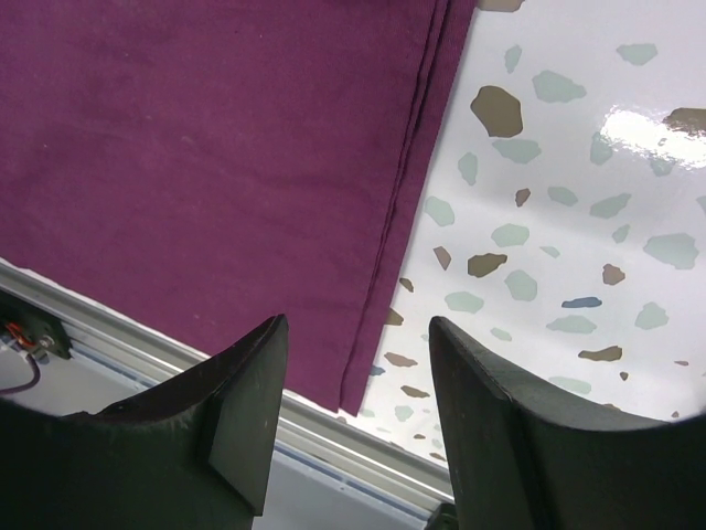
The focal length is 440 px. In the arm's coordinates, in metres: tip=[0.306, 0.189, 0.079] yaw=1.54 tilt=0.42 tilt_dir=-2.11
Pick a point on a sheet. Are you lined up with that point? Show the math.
Sheet: at (212, 160)
Where the gripper would land: (413, 223)
Offset right in the picture ≈ -0.106 m
Offset up in the picture ≈ 0.015 m
Picture right, in the arm's axes = (cos(yaw), sin(yaw)) = (cos(1.54), sin(1.54)) = (0.031, 1.000)
Picture up, in the arm's axes = (-sin(yaw), cos(yaw)) = (-1.000, 0.031)
Move = offset right × picture right + offset up × picture up = -0.106 × (0.031, 1.000) + 0.015 × (-1.000, 0.031) = (-0.018, -0.106) m
Goal = tip + move = (0.306, 0.189) + (-0.018, -0.106) = (0.288, 0.083) m
Length of the move = √((-0.018)² + (-0.106)²) = 0.108 m
Lined up (within 0.02 m)? 0.108 ≥ 0.02, so no
